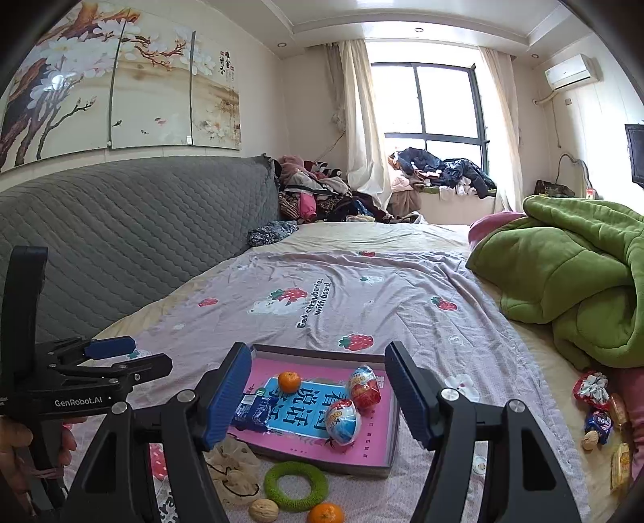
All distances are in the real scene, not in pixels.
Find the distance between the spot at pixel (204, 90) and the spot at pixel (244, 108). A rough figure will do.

22 in

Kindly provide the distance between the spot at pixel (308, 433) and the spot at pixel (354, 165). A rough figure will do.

101 in

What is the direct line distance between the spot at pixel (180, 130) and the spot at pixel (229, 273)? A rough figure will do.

39 in

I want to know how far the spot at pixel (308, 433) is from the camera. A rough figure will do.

12 in

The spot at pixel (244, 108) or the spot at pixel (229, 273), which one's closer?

the spot at pixel (229, 273)

